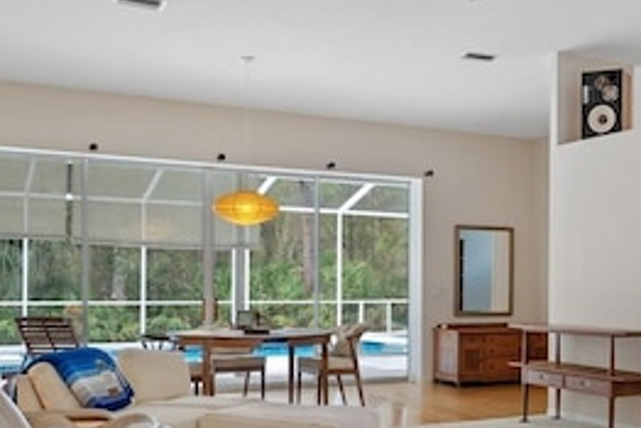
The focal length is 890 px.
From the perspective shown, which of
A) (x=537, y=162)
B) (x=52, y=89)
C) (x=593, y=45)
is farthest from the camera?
(x=537, y=162)

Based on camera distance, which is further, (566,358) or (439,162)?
(439,162)

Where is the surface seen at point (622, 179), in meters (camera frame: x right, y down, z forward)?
(2.43, -0.29, 6.92)

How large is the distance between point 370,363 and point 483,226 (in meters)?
2.19

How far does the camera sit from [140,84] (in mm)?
8999

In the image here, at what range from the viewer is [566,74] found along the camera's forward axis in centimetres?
758

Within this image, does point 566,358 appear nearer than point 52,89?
Yes

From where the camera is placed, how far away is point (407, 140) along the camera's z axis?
10.7 meters

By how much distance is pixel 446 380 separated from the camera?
395 inches

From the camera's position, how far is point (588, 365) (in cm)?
710

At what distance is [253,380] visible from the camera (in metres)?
10.2

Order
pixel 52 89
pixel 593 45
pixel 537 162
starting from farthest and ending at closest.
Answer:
1. pixel 537 162
2. pixel 52 89
3. pixel 593 45

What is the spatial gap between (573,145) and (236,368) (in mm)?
3411

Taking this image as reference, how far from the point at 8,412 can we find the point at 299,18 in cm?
484

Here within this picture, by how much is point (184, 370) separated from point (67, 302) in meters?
3.43

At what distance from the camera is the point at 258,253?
10033mm

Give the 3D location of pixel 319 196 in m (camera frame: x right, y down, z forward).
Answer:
(0.02, -0.18, 10.42)

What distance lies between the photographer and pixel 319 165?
1021 centimetres

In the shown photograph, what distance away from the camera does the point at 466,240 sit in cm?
1085

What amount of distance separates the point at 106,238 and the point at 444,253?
3.79 meters

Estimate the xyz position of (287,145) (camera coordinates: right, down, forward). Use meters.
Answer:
(-0.32, -0.73, 10.08)

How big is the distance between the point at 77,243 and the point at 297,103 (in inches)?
103

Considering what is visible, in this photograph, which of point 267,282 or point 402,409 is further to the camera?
point 267,282
